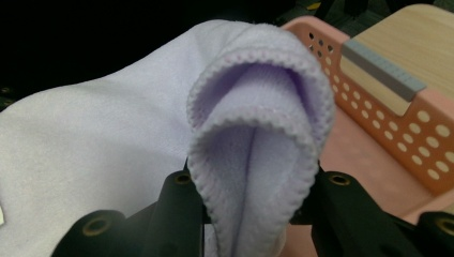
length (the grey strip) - 76 millimetres.
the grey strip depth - 191 millimetres.
